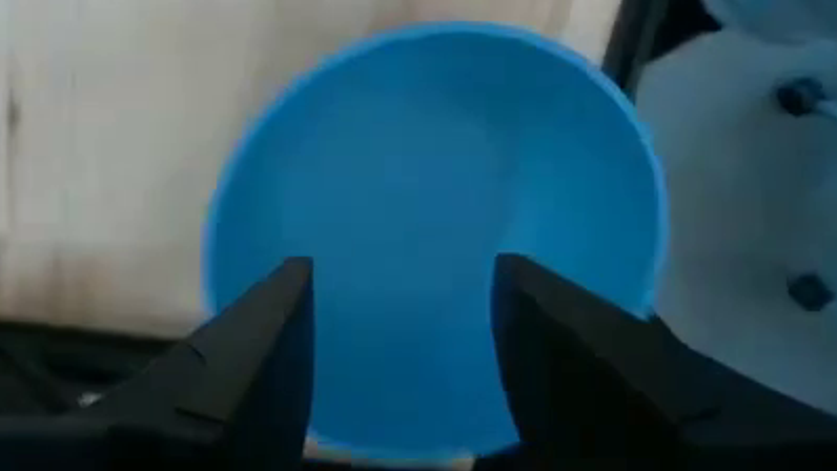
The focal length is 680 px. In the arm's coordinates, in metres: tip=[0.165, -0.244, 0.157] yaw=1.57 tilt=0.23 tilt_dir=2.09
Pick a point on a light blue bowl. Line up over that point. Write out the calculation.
Light blue bowl: pixel (434, 230)
Where the gripper would land: (263, 120)
Offset right in the picture ≈ 0.067 m
Offset up in the picture ≈ -0.045 m
Picture right, in the arm's axes = (cos(yaw), sin(yaw)) = (cos(1.57), sin(1.57)) = (0.001, 1.000)
Picture up, in the arm's axes = (-sin(yaw), cos(yaw)) = (-1.000, 0.001)
Move = offset right × picture right + offset up × picture up = 0.067 × (0.001, 1.000) + (-0.045) × (-1.000, 0.001) = (0.045, 0.067) m
Goal = tip + move = (0.165, -0.244) + (0.045, 0.067) = (0.210, -0.177) m
Length of the move = √(0.045² + 0.067²) = 0.081 m
Lined up before moving (within 0.02 m)? 0.081 ≥ 0.02, so no
